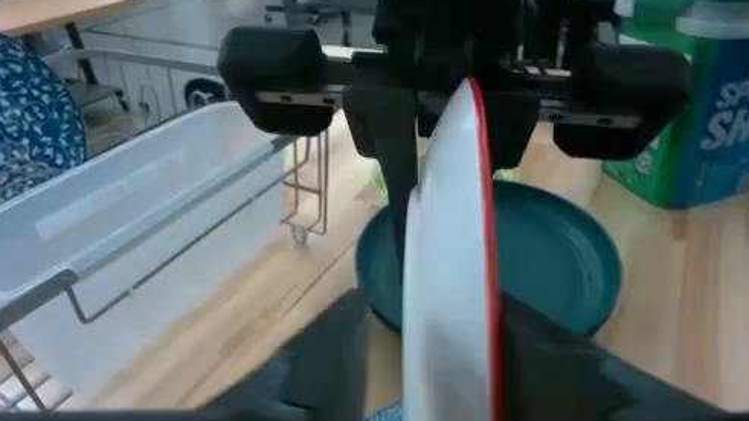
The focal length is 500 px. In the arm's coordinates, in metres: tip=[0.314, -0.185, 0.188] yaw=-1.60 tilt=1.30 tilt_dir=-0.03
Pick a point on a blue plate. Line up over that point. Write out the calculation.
Blue plate: pixel (557, 250)
Spot straight below the gripper: (426, 308)
Gap right in the picture ≈ 0.130 m
Gap up in the picture ≈ 0.233 m
Picture right, in the arm's axes = (cos(yaw), sin(yaw)) = (cos(-1.60), sin(-1.60)) = (-0.029, -1.000)
Picture up, in the arm's axes = (-sin(yaw), cos(yaw)) = (1.000, -0.029)
Move = gap right × picture right + gap up × picture up = 0.130 × (-0.029, -1.000) + 0.233 × (1.000, -0.029) = (0.229, -0.137) m
New position = tip + move = (0.314, -0.185) + (0.229, -0.137) = (0.543, -0.322) m
Length of the move = √(0.229² + (-0.137)²) = 0.267 m
Lined up to begin with (within 0.02 m)? 0.267 ≥ 0.02, so no
